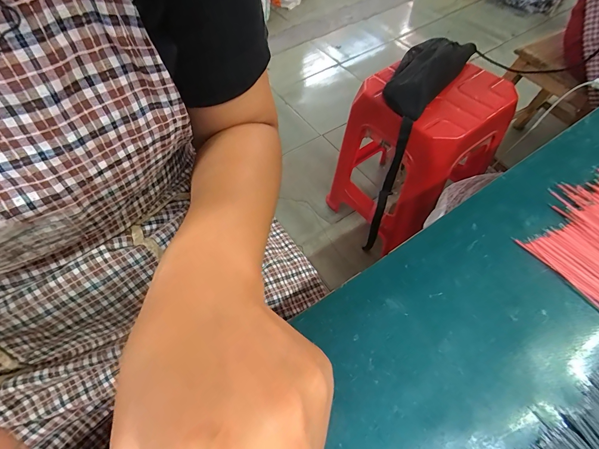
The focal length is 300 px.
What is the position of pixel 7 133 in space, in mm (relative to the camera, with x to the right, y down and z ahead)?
(-129, -40, 132)

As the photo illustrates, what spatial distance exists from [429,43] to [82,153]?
2.424ft

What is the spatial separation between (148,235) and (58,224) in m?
0.101

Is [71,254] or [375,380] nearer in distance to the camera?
[375,380]

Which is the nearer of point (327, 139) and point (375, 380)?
point (375, 380)

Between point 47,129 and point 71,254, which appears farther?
point 71,254

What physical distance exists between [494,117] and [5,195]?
0.858m

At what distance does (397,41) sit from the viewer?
5.634 feet

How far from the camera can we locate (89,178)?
0.538ft

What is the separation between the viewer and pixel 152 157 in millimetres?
194

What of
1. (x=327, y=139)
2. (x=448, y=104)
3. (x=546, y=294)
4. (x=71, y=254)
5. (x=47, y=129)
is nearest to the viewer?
(x=47, y=129)

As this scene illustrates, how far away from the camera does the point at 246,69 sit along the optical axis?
0.235 meters

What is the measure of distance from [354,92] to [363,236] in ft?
2.704

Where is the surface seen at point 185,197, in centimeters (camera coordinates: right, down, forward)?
(-11.6, -2.7, 30.1)

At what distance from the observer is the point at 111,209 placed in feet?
0.651

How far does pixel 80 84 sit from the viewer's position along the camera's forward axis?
0.141 metres

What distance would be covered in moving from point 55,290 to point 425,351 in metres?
0.274

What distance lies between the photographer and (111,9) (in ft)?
0.438

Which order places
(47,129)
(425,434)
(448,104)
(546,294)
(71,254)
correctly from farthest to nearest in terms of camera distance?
(448,104) > (71,254) > (546,294) > (425,434) > (47,129)

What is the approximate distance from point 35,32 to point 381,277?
225 millimetres

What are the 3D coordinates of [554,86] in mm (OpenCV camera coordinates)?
(661, -357, 776)

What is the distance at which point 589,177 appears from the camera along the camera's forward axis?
245mm

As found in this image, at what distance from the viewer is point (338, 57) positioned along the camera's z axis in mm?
1583
